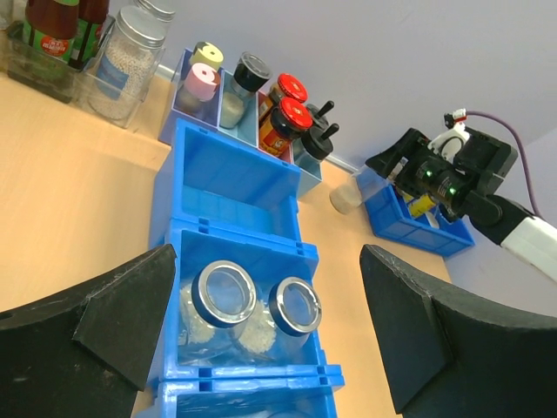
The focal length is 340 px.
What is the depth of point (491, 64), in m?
0.692
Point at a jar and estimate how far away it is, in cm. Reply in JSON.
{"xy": [289, 119], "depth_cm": 54.9}
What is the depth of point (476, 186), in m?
0.499
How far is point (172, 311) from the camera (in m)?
0.299
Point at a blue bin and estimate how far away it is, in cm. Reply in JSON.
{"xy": [177, 400], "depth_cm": 28.6}
